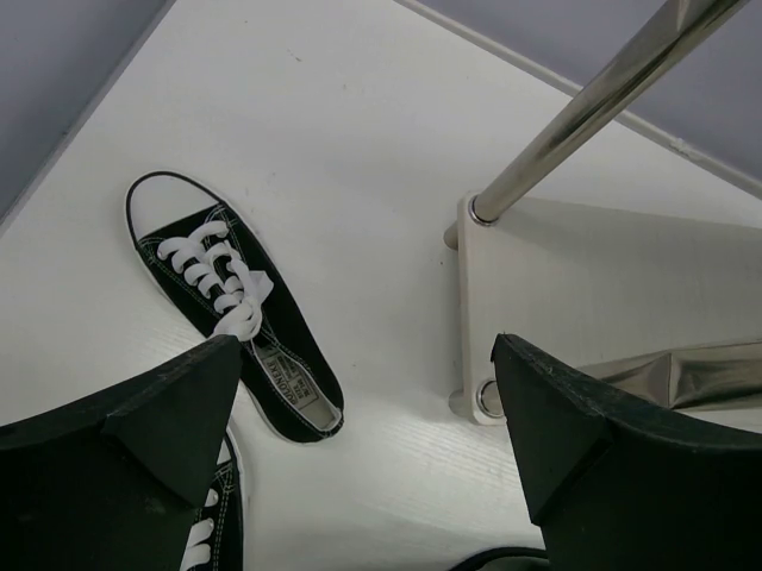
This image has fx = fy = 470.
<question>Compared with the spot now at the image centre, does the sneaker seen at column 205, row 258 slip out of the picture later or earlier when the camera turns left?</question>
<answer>later</answer>
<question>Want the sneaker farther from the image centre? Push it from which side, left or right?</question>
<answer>right</answer>
